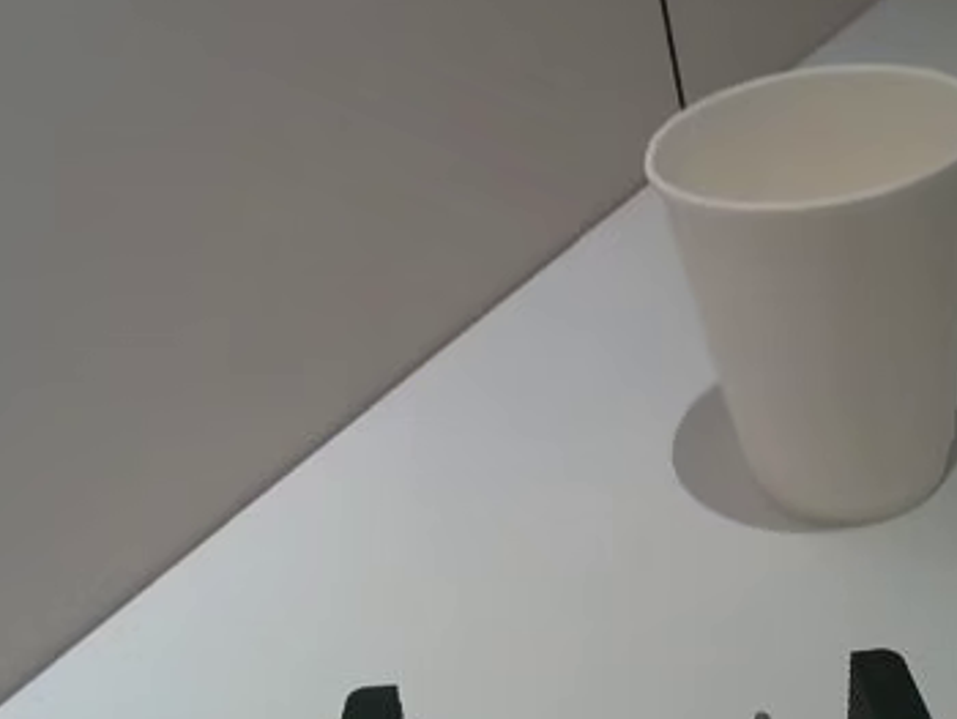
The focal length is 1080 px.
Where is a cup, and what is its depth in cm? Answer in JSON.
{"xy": [868, 310], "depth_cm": 27.1}
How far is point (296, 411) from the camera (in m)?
0.41
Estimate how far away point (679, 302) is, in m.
0.46
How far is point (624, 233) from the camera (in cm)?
51.4
